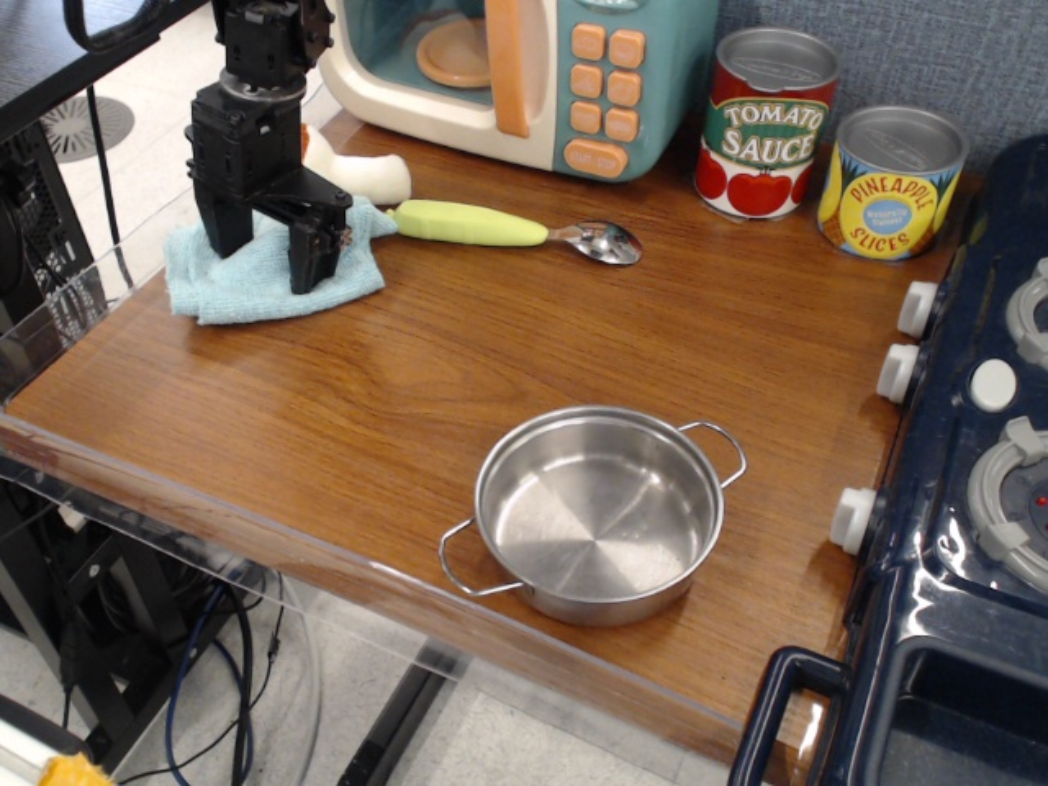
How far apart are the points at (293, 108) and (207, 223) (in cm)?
9.1
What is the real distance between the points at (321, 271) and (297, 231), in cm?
4.2
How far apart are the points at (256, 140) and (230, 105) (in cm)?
1.9
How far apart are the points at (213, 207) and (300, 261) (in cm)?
5.9
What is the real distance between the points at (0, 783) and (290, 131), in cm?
32.1
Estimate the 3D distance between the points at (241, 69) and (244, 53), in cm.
0.9
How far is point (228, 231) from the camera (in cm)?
54.5
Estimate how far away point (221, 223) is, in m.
0.536
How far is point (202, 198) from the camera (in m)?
0.523
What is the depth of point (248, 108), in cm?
45.5
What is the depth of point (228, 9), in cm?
44.6
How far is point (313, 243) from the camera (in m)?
0.501
